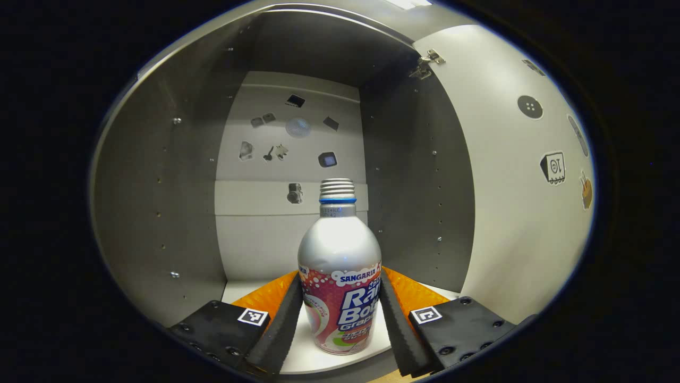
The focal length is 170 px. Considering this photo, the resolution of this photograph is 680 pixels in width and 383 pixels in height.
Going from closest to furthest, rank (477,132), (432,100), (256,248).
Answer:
(477,132)
(432,100)
(256,248)

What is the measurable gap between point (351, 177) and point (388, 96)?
25.5cm

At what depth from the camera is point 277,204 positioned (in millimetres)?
323

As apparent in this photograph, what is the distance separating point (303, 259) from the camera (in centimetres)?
10.2

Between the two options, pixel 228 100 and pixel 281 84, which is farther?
pixel 281 84

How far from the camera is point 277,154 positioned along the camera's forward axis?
0.341 meters

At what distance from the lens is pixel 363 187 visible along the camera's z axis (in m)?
0.420

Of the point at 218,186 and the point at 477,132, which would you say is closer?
the point at 477,132

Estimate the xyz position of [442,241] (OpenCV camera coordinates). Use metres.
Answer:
(0.170, 0.087, 0.232)

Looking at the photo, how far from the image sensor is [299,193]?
345 mm

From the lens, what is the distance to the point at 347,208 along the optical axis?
0.363 feet

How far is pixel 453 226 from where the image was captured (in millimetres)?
215

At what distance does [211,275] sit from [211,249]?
5.4 cm

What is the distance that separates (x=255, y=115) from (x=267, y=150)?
112 millimetres

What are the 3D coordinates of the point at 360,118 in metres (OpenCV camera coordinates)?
(0.064, -0.252, 0.451)

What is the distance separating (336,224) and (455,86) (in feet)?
1.005

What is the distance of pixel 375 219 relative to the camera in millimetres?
395

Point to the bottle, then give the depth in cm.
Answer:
(340, 266), 9.1 cm

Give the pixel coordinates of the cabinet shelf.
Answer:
(298, 351)
